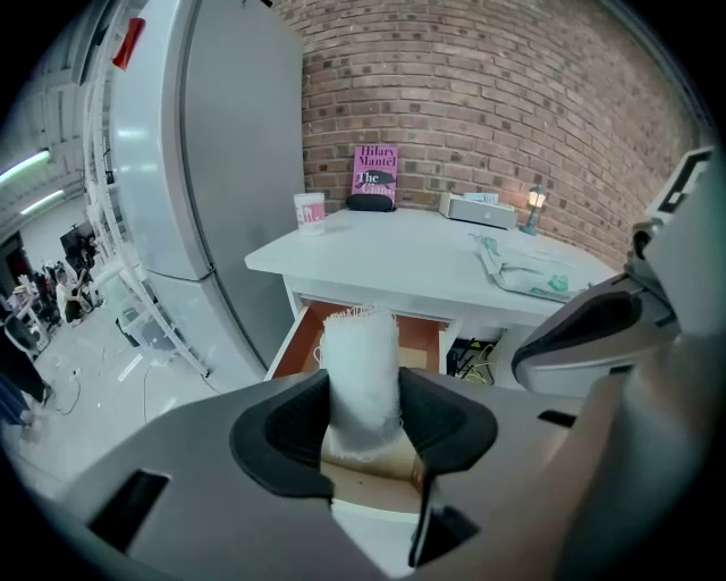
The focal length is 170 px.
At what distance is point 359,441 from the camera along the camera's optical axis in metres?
0.078

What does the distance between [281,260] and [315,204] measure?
124mm

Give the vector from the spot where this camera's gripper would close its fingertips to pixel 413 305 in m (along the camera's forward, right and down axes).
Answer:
(0.152, 0.074, -0.025)

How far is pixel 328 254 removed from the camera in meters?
0.242

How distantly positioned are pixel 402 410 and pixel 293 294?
0.953 feet

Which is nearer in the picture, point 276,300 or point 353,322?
point 353,322

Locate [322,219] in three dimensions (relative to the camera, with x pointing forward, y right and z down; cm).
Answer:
(30.6, -7.3, -12.9)

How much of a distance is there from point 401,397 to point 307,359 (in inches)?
13.47

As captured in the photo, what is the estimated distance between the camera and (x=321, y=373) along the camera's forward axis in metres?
0.084

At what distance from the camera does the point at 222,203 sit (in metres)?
0.307

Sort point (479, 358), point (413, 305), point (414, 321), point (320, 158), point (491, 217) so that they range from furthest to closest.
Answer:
point (479, 358)
point (320, 158)
point (491, 217)
point (414, 321)
point (413, 305)

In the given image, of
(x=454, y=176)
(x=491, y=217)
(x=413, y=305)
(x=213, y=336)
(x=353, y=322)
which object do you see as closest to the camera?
(x=353, y=322)

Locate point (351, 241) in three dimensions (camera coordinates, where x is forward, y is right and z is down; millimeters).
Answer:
(290, -18, -81)

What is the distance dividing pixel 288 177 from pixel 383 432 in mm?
705

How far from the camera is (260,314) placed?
49.7cm

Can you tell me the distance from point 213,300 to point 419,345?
48.4 cm

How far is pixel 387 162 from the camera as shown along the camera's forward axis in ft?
1.793

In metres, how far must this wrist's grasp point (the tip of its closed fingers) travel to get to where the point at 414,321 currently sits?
0.215

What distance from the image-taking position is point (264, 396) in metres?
0.051

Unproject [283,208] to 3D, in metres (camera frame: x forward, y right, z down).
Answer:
(0.534, -0.272, -0.277)

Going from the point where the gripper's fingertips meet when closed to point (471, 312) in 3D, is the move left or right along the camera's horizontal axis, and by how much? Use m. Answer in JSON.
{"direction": "right", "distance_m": 0.162}

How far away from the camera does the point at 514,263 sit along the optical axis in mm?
151

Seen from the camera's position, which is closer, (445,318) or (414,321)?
(445,318)

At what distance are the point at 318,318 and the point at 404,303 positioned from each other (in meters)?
0.211

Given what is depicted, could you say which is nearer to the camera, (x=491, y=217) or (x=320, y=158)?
(x=491, y=217)

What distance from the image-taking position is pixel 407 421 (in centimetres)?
7.7

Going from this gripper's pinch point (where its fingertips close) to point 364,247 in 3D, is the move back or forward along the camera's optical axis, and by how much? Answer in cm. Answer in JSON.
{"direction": "forward", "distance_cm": 15.4}
